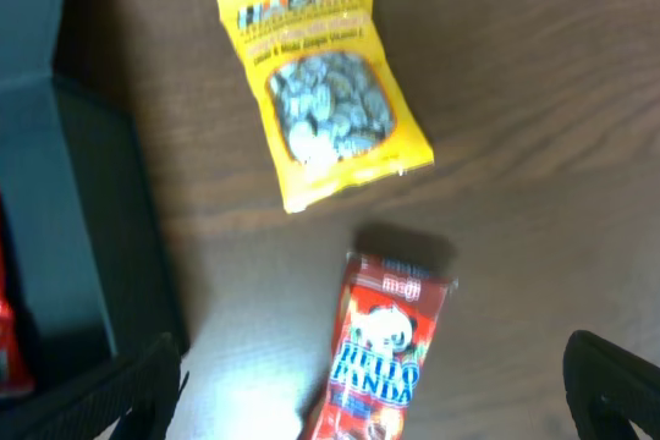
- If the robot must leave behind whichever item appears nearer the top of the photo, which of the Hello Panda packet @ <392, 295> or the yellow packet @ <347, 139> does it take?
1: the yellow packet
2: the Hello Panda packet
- 2
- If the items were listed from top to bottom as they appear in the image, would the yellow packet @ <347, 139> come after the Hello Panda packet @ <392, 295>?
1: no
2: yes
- 1
